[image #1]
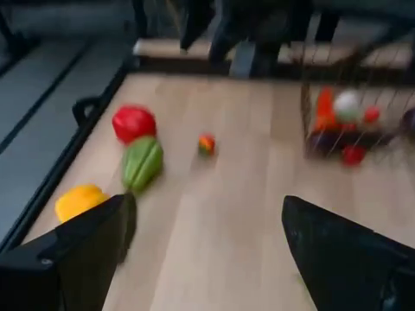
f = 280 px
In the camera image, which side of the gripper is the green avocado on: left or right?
Left.
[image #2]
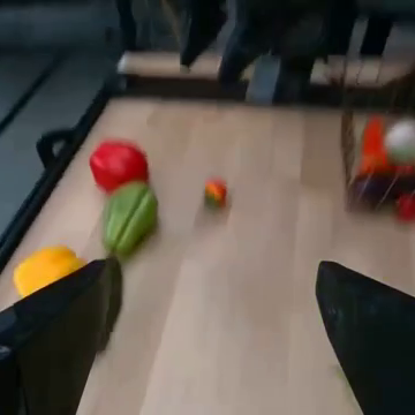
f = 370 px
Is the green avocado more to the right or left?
Left.
